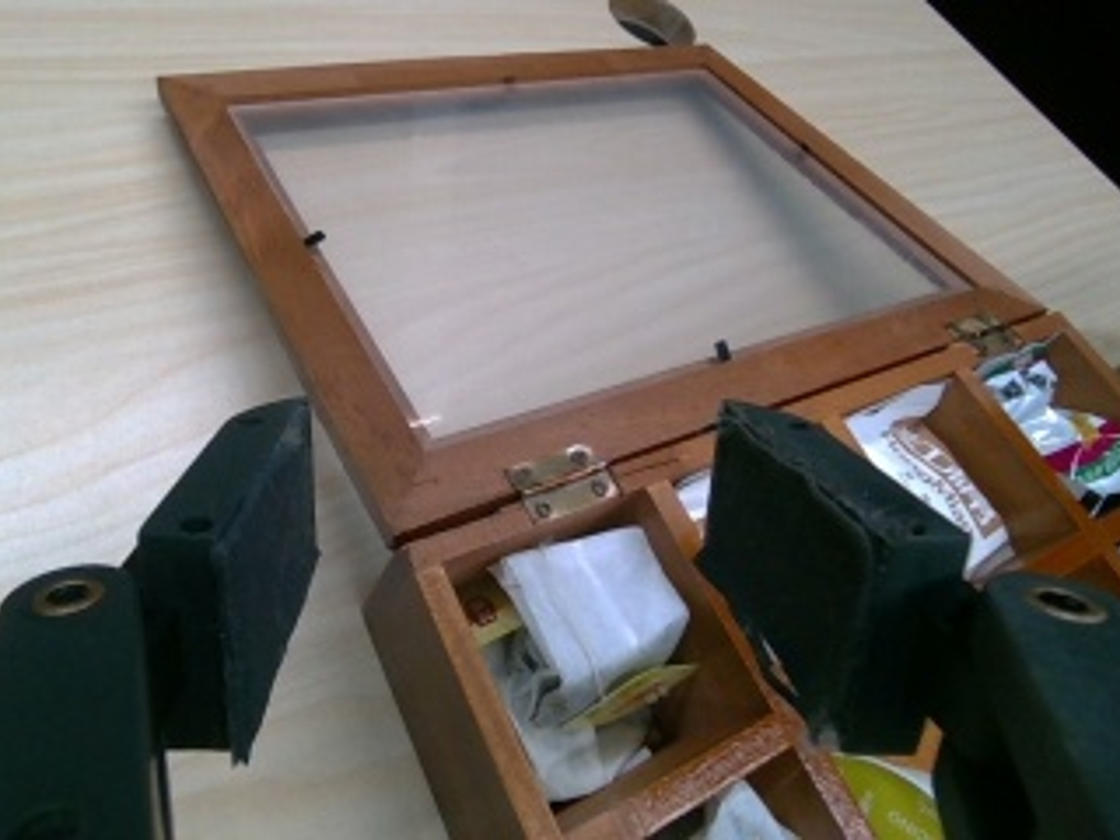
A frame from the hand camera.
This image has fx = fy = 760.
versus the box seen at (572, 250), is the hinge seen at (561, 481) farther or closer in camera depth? closer
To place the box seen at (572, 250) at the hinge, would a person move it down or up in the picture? down
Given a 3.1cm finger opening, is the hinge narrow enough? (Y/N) Y
